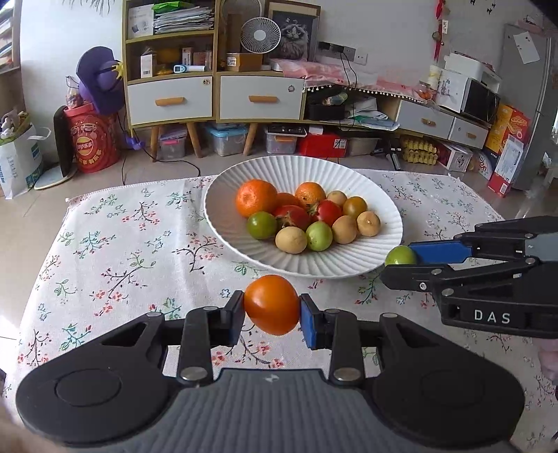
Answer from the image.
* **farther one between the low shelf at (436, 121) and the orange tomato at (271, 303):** the low shelf
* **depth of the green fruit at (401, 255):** 169 millimeters
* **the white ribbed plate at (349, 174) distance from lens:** 317 millimeters
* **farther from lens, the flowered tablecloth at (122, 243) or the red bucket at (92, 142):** the red bucket
